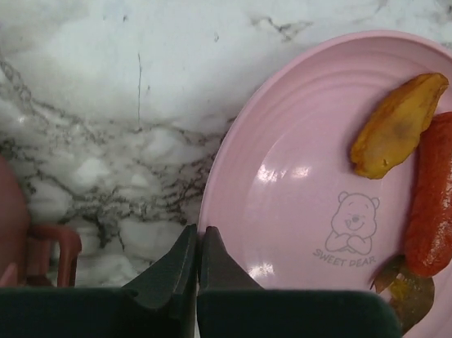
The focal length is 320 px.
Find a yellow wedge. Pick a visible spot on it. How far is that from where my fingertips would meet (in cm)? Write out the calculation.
Where the fingertips would meet: at (202, 233), depth ≈ 14.9 cm
Yellow wedge: at (398, 124), depth ≈ 16.6 cm
Ahead = object depth - fingertip depth = 16.6 - 14.9 = 1.7 cm
Right of the fingertips ≈ 10.2 cm
Down from the fingertips ≈ -5.5 cm
Distance = √(ahead² + right² + down²) = √(1.7² + 10.2² + (-5.5)²) = 11.7 cm
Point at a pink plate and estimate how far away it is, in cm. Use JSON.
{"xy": [279, 197], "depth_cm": 17.2}
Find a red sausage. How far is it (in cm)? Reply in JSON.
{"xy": [443, 189], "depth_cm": 17.6}
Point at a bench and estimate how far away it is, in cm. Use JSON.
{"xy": [116, 75], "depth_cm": 15.1}
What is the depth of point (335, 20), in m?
0.172
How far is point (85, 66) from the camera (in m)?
0.148
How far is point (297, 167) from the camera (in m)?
0.172
